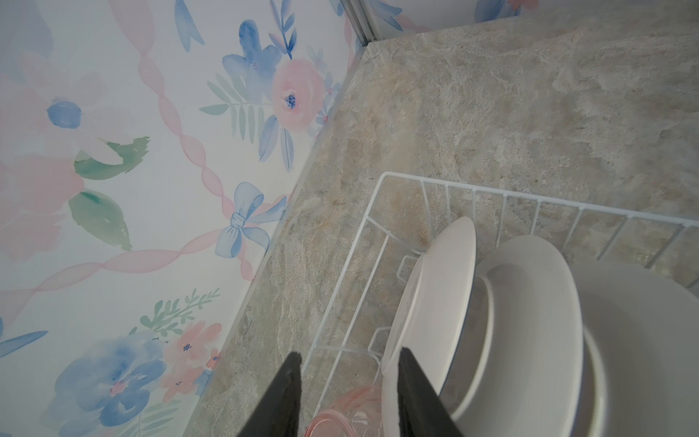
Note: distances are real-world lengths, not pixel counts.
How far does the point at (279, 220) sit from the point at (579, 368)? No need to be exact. 0.51 m
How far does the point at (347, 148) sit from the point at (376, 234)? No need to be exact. 0.19 m
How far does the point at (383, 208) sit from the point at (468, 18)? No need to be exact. 0.41 m
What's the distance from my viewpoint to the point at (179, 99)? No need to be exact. 0.37 m
